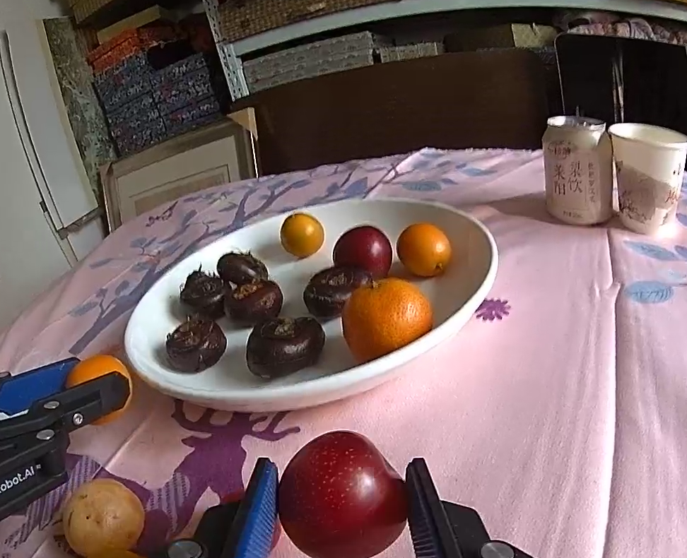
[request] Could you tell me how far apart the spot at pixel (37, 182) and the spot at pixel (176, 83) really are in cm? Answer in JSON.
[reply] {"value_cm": 58.1}
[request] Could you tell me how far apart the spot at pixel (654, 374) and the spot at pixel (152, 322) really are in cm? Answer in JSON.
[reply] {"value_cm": 32.4}
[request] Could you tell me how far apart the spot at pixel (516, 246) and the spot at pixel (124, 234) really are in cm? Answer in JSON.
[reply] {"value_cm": 58.5}
